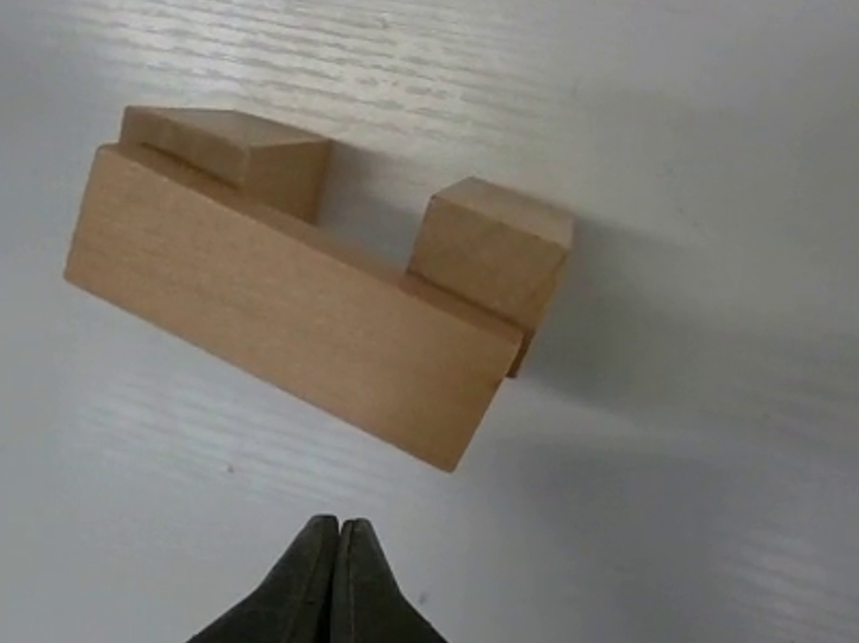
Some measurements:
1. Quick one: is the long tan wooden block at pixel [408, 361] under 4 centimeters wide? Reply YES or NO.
YES
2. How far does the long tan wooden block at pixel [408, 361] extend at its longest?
7.4 centimeters
